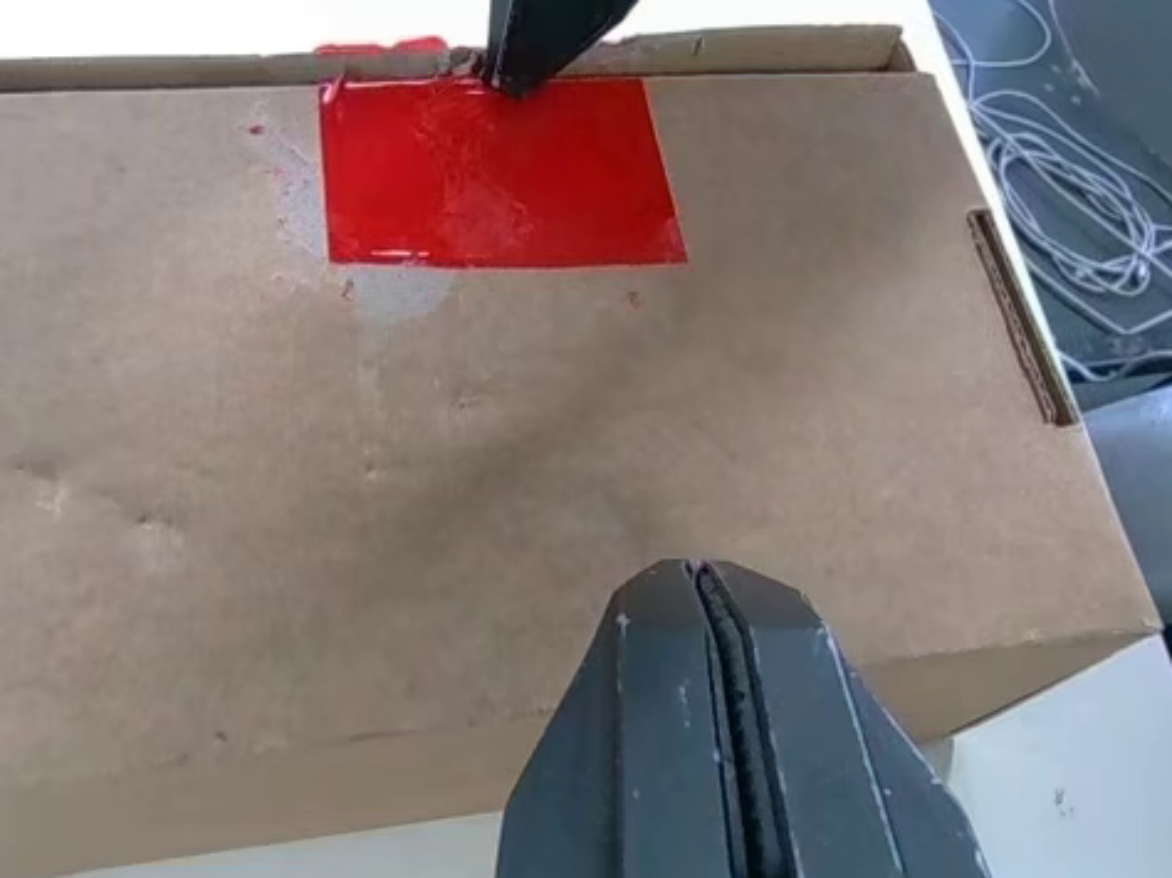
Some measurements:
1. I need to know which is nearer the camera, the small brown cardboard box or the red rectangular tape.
the small brown cardboard box
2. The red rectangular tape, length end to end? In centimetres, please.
4.0 centimeters
